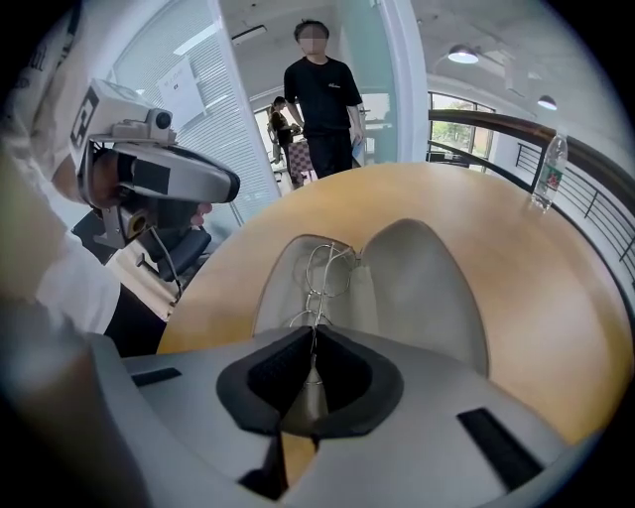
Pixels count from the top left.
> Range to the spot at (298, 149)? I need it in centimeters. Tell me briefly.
About 201.7 cm from the camera.
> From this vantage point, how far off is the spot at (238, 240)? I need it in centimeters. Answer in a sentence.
It's 27.1 cm away.
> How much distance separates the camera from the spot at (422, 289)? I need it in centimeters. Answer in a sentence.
Its depth is about 9.2 cm.
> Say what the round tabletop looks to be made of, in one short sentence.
The tabletop looks to be made of wood.
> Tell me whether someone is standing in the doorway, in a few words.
Yes, someone is standing there.
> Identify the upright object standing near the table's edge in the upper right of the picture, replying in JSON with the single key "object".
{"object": "clear plastic bottle"}
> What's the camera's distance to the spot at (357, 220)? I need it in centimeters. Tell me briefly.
Close to 23.1 cm.
